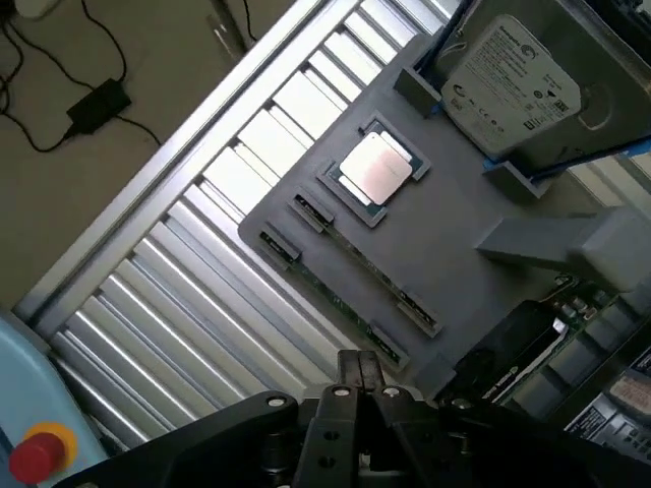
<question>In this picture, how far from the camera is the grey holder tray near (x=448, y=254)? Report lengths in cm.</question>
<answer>about 30 centimetres</answer>
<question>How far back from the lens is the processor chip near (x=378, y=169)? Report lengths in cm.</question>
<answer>about 29 centimetres</answer>
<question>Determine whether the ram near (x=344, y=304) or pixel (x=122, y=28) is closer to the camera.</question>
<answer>the ram near (x=344, y=304)</answer>
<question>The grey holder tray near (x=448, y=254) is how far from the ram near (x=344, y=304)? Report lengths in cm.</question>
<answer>about 9 centimetres</answer>
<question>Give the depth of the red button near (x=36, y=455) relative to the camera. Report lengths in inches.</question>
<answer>about 10 inches</answer>
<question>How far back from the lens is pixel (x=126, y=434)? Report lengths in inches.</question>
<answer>about 13 inches</answer>
